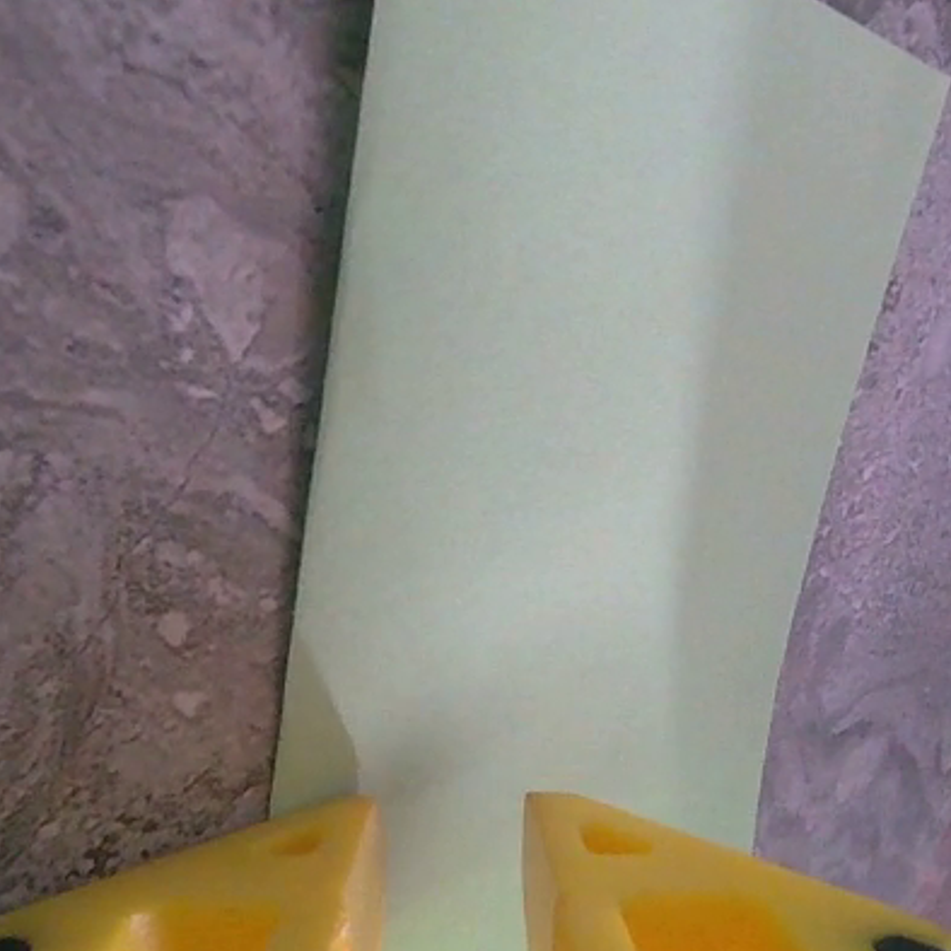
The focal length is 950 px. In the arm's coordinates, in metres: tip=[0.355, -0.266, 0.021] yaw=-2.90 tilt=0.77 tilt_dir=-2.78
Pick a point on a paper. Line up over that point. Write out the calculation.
Paper: pixel (638, 162)
Spot straight below the gripper: (410, 822)
Gap right in the image ≈ 0.028 m
Gap up in the image ≈ 0.062 m
Image right, in the arm's axes = (cos(yaw), sin(yaw)) = (cos(-2.90), sin(-2.90)) = (-0.971, -0.239)
Image up, in the arm's axes = (-sin(yaw), cos(yaw)) = (0.239, -0.971)
Move = gap right × image right + gap up × image up = 0.028 × (-0.971, -0.239) + 0.062 × (0.239, -0.971) = (-0.012, -0.067) m
New position = tip + move = (0.355, -0.266) + (-0.012, -0.067) = (0.343, -0.333) m
Length of the move = √((-0.012)² + (-0.067)²) = 0.068 m
Lined up before the move (within 0.02 m)? 0.068 ≥ 0.02, so no
